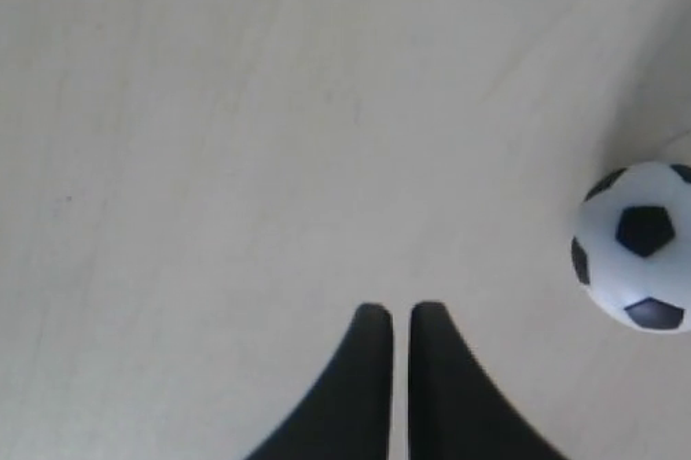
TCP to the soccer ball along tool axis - 1.1 centimeters
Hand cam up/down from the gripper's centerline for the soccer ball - Up
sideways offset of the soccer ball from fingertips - Right by 4.7 centimeters
